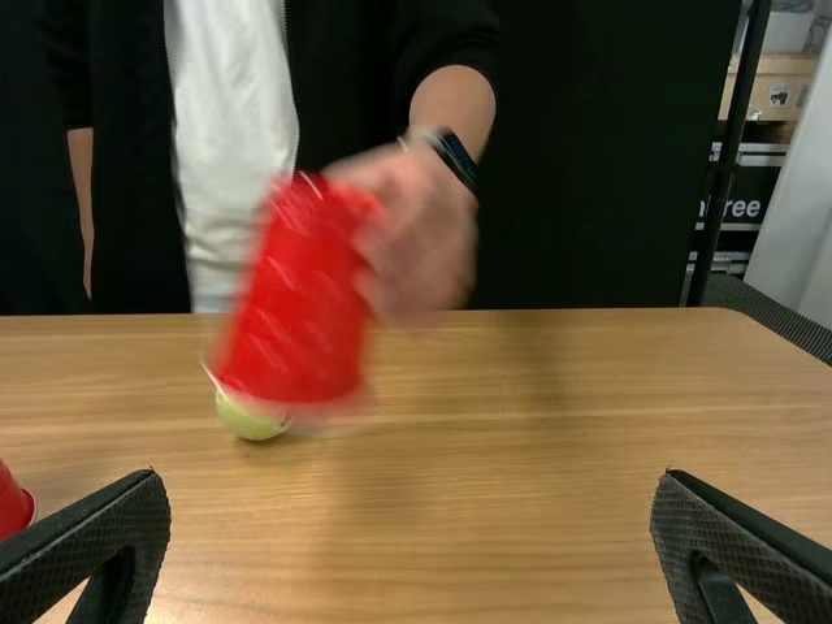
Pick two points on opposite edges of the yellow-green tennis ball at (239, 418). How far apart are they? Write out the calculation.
Real span ~ 5.0 cm
Endpoints: (218, 410), (278, 433)
Apparent span = sqrt((278 - 218)**2 + (433 - 410)**2) = 64 px
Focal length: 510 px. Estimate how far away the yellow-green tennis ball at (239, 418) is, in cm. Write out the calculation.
Distance from the camera = focal length * real span / apparent span = 510 * 5.0 / 64 = 39.8 cm
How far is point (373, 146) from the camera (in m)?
0.636
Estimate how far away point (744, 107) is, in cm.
90.7
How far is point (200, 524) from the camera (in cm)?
32.4
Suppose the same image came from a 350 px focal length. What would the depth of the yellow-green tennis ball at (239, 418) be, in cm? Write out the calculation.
Distance from the camera = focal length * real span / apparent span = 350 * 5.0 / 64 = 27.3 cm
